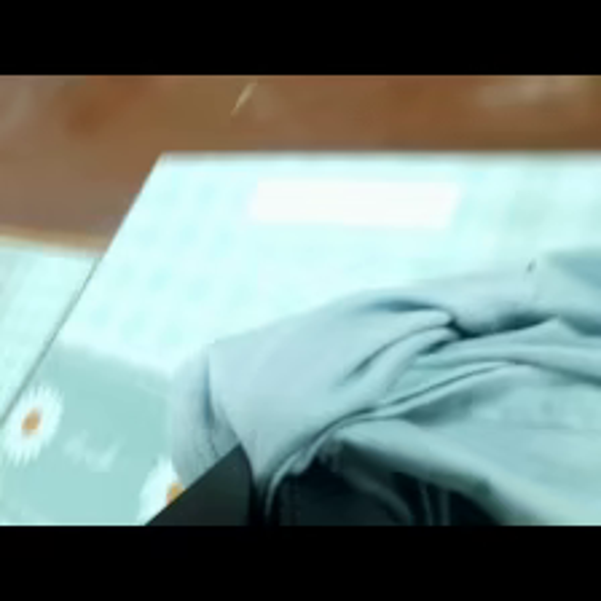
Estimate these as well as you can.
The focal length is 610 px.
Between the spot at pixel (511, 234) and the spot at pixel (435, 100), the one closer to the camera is the spot at pixel (511, 234).
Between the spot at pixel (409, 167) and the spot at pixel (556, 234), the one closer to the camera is the spot at pixel (556, 234).
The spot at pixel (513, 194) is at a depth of 64 cm.
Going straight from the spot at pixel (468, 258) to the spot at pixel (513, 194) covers 9 cm.
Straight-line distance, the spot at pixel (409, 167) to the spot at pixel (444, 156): 4 cm.
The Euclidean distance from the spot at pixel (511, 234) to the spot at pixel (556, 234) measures 4 cm.
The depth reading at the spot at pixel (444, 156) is 70 cm.
